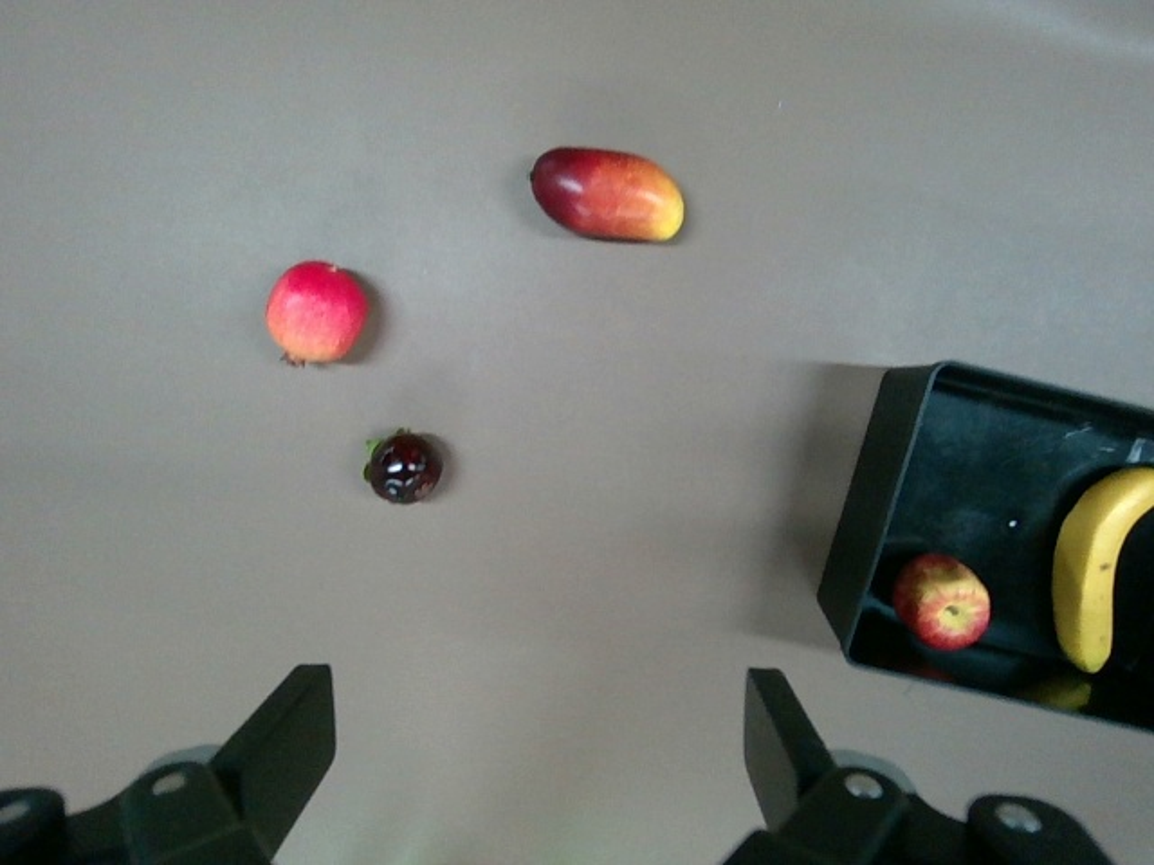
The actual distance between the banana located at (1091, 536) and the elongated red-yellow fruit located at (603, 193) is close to 49.1 cm.
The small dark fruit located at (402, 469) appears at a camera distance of 56.6 cm.
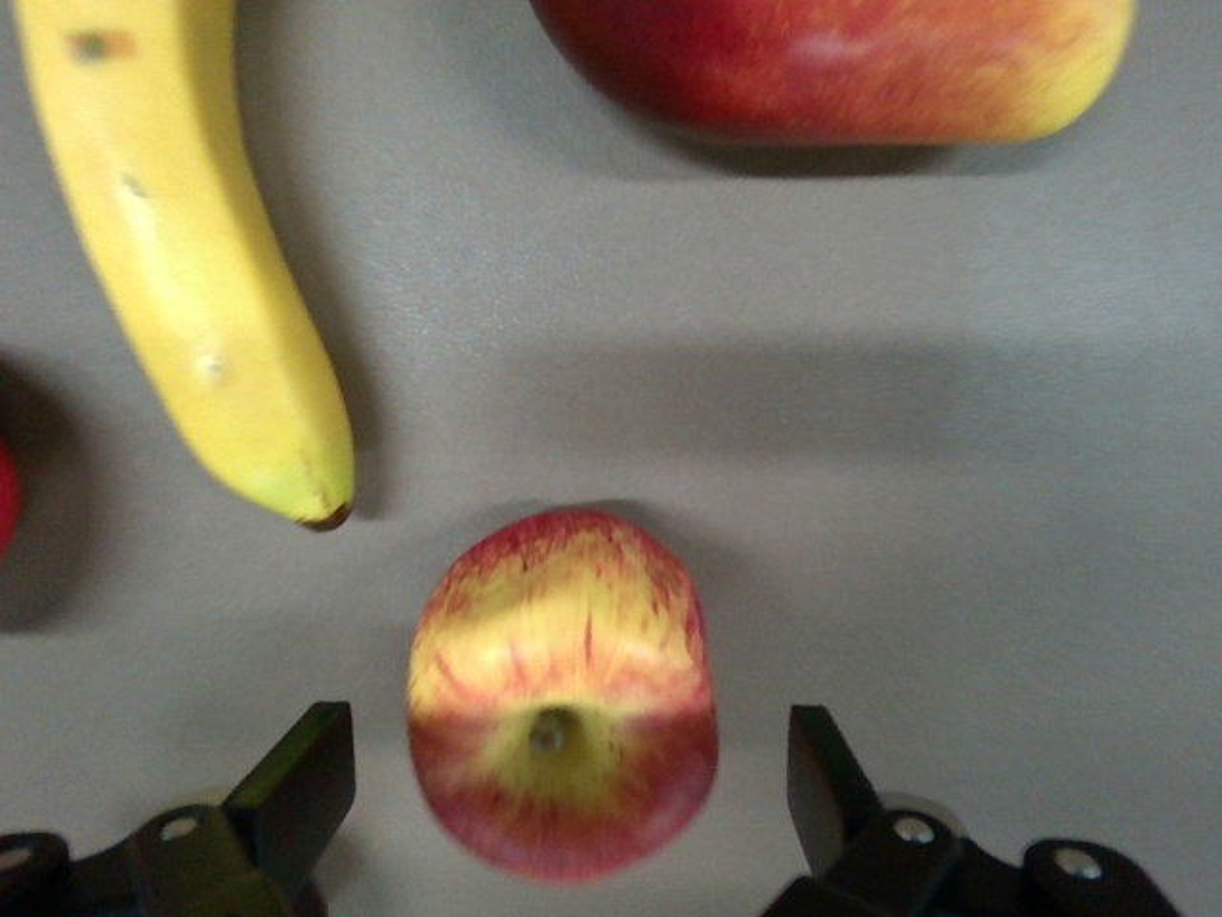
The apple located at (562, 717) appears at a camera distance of 14.3 cm.
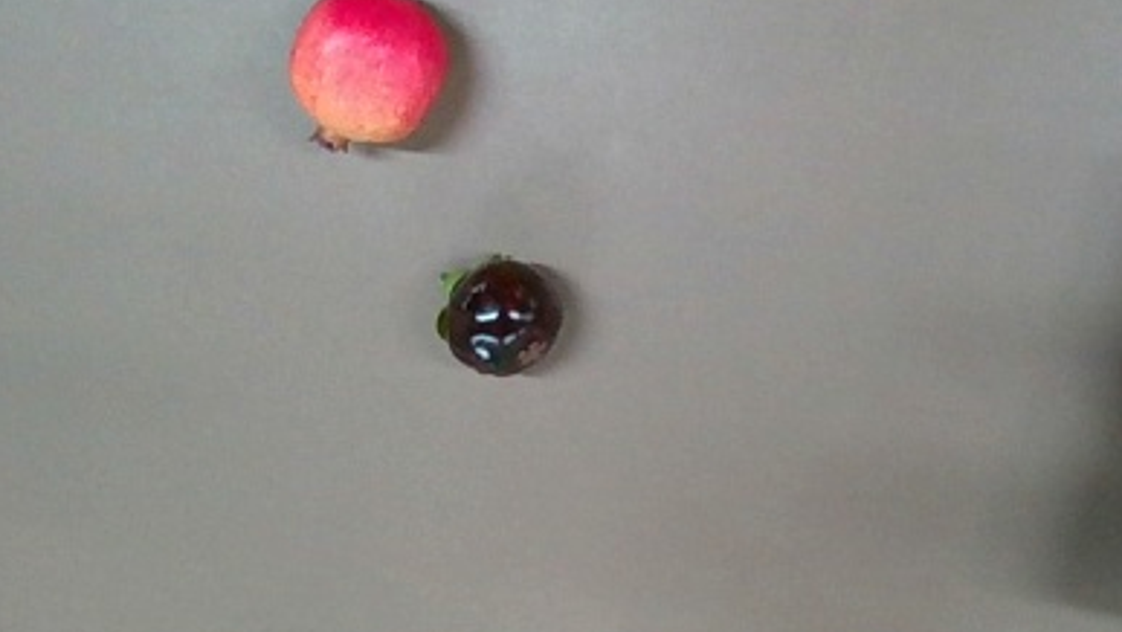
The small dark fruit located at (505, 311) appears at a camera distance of 56.9 cm.
